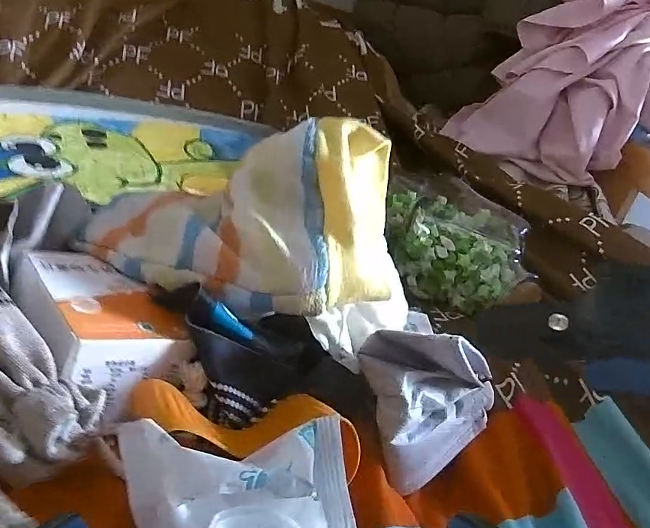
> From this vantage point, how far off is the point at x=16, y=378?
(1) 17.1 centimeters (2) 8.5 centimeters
(1)
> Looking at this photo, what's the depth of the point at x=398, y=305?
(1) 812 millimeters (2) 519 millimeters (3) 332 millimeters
(3)
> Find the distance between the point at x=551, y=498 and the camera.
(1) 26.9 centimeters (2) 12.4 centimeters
(1)
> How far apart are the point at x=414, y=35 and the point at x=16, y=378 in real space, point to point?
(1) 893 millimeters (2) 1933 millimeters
(1)
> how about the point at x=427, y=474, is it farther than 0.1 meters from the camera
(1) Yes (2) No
(1)
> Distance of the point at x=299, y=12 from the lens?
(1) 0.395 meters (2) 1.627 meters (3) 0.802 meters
(3)
